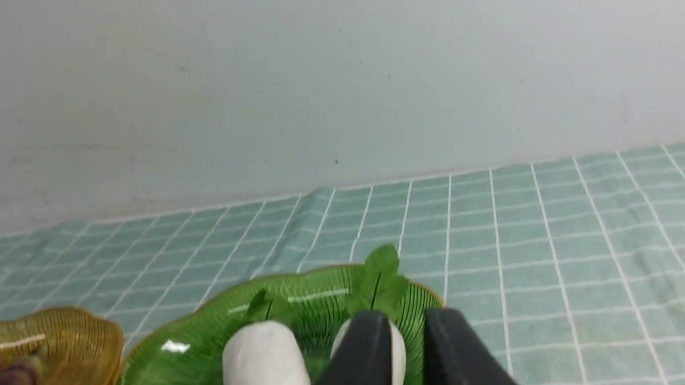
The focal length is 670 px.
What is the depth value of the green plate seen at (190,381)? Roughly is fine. 21 inches.
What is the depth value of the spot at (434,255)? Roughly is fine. 25 inches.
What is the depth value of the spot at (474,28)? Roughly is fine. 29 inches.
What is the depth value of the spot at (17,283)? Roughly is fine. 33 inches.
